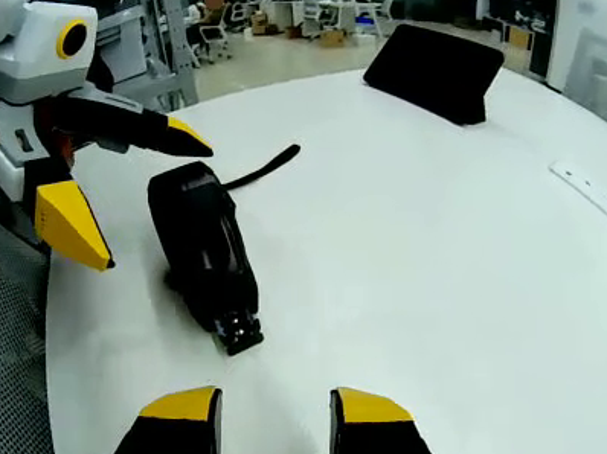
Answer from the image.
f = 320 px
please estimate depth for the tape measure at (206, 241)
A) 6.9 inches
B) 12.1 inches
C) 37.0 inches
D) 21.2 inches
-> A
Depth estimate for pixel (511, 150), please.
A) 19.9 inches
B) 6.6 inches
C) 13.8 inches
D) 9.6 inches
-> C
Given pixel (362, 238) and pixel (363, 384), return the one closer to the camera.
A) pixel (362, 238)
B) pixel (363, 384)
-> B
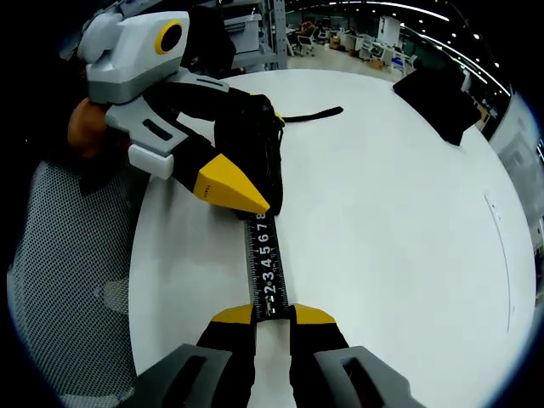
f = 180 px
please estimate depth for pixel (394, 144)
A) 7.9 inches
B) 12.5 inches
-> A
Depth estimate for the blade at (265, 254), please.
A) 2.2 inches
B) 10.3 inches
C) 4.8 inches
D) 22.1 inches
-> C
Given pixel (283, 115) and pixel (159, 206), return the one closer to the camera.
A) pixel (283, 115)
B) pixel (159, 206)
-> B
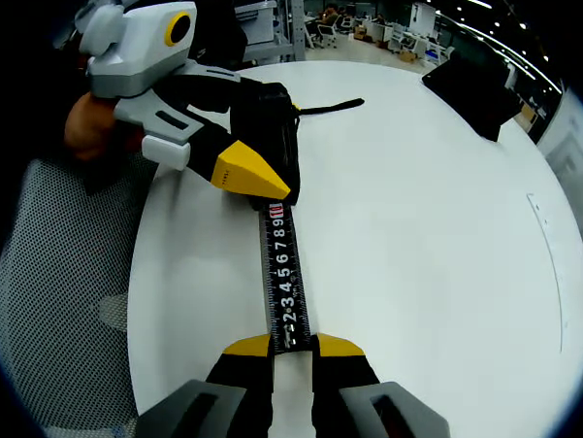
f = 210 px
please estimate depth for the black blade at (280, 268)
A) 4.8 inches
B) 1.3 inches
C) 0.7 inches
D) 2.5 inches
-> A
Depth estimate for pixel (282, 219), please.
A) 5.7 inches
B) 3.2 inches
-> A
